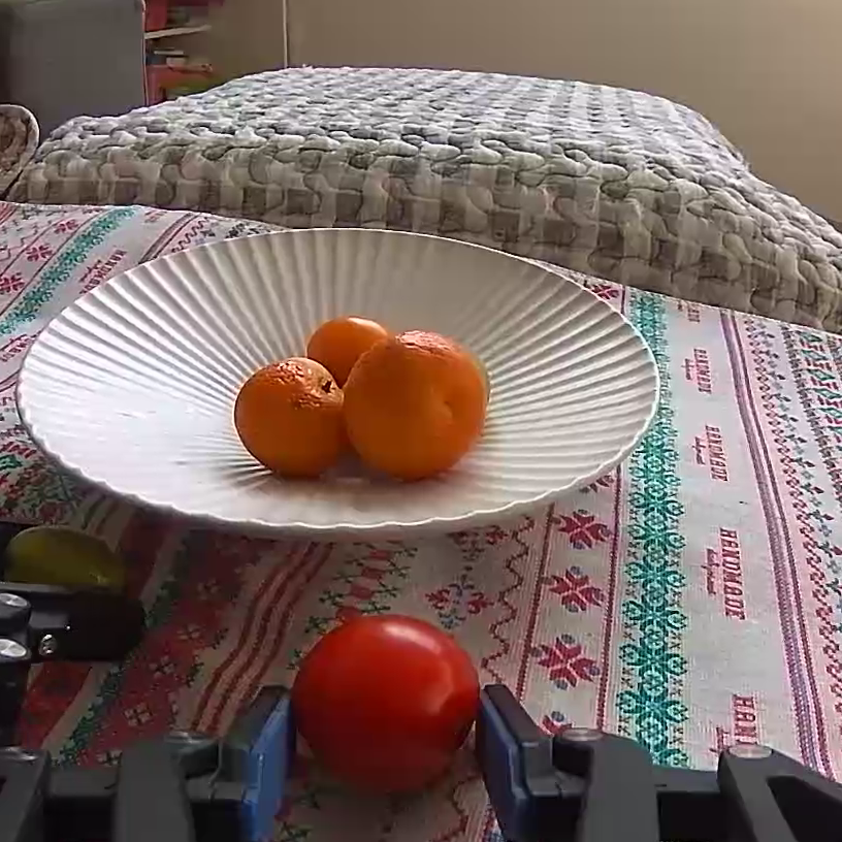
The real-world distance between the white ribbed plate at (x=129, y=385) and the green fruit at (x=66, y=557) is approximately 9 centimetres.
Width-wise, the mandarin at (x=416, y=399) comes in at 4 centimetres.
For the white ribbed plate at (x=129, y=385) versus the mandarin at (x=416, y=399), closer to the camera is the mandarin.
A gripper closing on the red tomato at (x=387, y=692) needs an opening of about 3 centimetres.
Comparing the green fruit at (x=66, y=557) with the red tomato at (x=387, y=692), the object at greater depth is the green fruit.
